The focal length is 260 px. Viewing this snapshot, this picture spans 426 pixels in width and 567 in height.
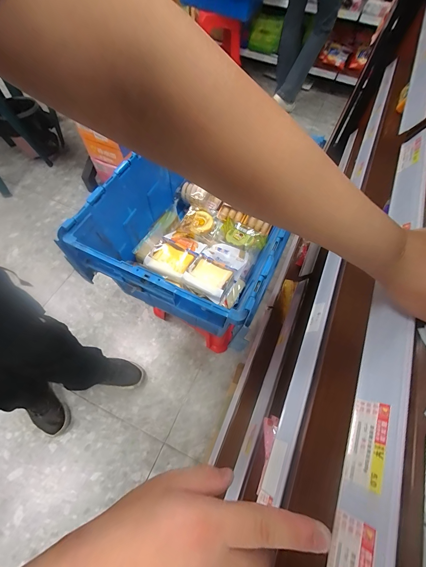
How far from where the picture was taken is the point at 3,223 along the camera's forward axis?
154.2 centimetres

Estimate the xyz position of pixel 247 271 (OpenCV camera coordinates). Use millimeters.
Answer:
(104, -37, 781)

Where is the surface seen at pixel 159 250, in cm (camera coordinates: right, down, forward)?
(-15.1, -9.5, 73.1)

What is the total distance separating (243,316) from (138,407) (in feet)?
2.738

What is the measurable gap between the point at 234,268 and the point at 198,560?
1.912 feet

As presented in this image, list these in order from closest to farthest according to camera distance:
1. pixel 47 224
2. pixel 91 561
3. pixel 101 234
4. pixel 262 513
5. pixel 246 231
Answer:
pixel 91 561 < pixel 262 513 < pixel 101 234 < pixel 246 231 < pixel 47 224

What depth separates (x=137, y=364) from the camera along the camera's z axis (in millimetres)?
1136

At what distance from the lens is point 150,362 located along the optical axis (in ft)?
3.785

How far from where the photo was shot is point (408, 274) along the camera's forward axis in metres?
0.219

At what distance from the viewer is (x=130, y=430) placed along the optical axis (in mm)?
1035

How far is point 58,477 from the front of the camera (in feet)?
3.142

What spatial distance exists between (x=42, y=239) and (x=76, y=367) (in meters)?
0.903

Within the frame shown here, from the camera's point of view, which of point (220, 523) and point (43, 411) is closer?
point (220, 523)

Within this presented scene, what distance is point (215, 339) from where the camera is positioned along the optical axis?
3.843ft

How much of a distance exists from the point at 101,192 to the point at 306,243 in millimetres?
921

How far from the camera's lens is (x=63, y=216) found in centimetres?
159.3

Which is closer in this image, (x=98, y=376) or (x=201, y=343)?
(x=98, y=376)

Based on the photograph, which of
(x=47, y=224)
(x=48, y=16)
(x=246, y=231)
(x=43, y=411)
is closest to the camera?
(x=48, y=16)

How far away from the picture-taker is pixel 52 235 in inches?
58.05

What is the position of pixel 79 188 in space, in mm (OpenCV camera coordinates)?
(-855, -611, 1649)

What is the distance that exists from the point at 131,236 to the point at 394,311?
2.096 feet

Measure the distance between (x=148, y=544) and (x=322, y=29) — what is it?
263.9cm

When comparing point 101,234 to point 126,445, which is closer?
point 101,234
